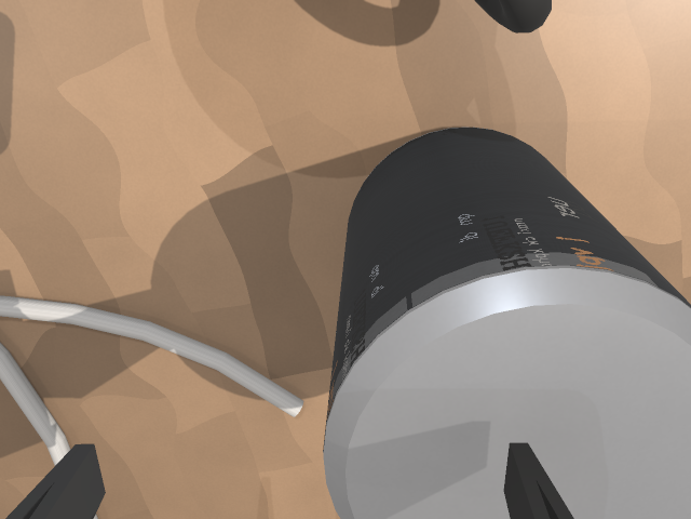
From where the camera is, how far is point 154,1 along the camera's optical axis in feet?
0.589

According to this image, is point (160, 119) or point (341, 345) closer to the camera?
point (341, 345)

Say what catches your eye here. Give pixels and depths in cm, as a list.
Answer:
- can (516, 349): 9.4 cm

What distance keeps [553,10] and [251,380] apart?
6.10 inches

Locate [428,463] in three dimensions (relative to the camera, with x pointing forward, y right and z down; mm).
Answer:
(103, 14, 34)

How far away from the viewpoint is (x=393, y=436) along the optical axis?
0.101 metres

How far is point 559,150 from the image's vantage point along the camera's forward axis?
0.627 ft

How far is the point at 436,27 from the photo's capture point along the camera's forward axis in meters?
0.178

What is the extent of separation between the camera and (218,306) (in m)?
0.218

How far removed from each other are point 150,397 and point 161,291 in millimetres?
45

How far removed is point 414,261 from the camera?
0.366 ft

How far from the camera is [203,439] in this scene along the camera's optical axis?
242 mm

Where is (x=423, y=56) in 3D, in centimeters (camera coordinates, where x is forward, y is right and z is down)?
(18.2, 2.3, -6.0)

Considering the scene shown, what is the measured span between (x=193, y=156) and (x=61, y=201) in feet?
0.153

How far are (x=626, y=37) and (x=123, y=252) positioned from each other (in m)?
0.171

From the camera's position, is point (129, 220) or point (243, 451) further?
point (243, 451)

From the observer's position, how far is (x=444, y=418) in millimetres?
99
